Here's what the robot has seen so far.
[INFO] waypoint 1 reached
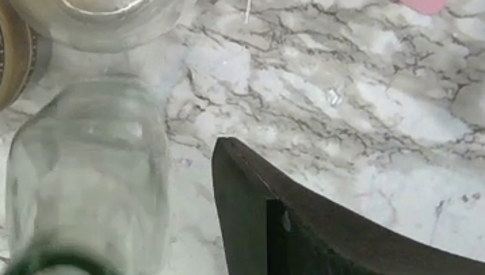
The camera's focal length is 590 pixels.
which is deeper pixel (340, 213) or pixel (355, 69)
pixel (355, 69)
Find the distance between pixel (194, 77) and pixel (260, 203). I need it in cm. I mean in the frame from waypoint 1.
26.7 cm
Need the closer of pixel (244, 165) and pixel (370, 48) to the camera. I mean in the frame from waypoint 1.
pixel (244, 165)
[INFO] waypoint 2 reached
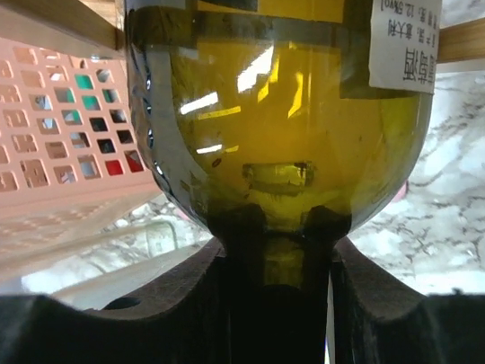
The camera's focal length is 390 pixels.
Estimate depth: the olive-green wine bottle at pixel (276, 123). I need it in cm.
8.6 cm
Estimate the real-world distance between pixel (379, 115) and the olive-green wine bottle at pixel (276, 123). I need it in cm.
2.5 cm
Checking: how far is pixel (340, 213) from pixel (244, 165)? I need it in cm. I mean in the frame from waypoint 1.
2.8 cm
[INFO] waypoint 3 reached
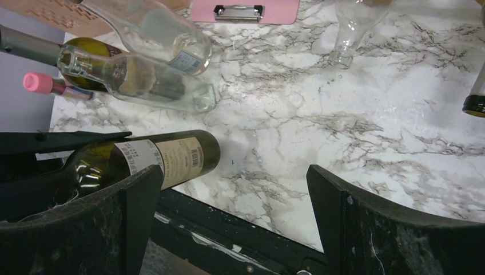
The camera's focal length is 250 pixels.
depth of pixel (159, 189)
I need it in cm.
14.1 cm
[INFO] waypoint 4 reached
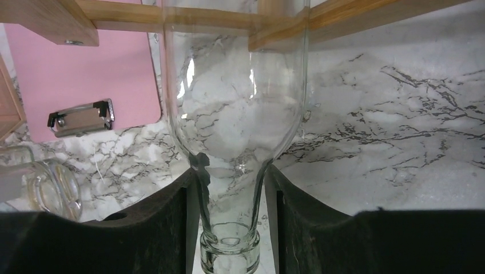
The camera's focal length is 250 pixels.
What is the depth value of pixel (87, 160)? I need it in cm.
27.1 cm
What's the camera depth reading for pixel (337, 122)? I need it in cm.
15.4 cm
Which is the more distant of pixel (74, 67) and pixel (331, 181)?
pixel (74, 67)
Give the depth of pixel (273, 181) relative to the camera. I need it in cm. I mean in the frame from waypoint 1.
11.6 cm
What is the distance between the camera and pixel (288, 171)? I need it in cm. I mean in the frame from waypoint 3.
41.3 cm
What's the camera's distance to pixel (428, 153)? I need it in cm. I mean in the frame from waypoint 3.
33.3 cm
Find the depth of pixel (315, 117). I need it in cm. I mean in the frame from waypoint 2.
8.5 cm
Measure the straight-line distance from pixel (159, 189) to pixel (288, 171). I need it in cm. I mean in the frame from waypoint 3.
29.9 cm
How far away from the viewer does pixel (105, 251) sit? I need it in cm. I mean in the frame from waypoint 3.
8.8 cm
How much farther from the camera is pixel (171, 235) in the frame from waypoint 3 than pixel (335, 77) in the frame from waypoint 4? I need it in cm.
35.9 cm
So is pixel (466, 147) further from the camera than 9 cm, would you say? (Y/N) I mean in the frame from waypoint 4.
Y
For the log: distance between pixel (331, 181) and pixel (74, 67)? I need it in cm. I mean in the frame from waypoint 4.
26.6 cm
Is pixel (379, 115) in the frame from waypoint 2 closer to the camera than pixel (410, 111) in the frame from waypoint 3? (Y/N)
Y
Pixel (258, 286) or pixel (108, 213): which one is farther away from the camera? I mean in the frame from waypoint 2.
pixel (108, 213)
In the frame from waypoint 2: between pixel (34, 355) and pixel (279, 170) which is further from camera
pixel (279, 170)
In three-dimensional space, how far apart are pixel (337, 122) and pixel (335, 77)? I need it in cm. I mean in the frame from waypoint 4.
2.8 cm
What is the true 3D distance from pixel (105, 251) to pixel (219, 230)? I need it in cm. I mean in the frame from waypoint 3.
39.9 cm
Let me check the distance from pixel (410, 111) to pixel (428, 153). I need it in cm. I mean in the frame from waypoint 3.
6.1 cm
